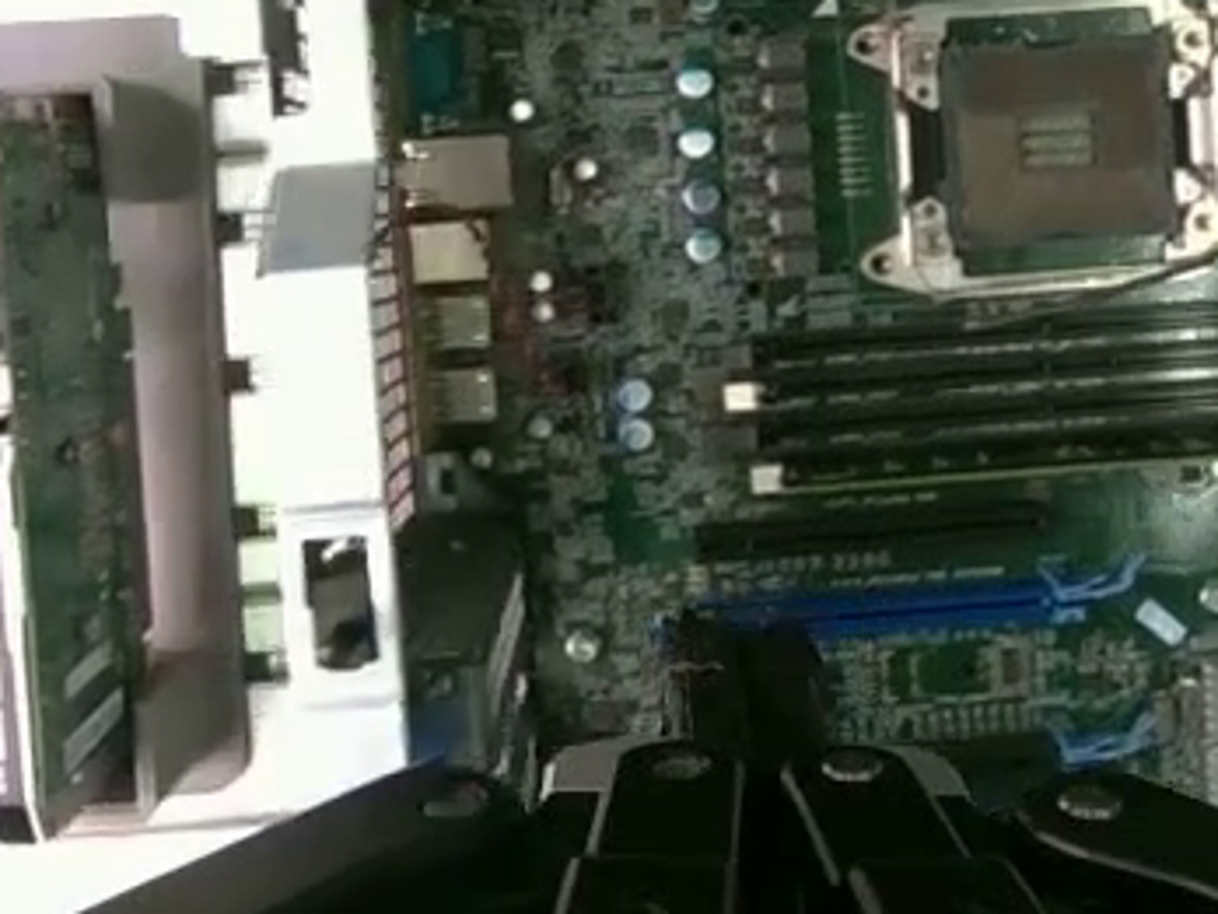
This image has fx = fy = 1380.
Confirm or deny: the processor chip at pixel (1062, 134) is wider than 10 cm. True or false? false
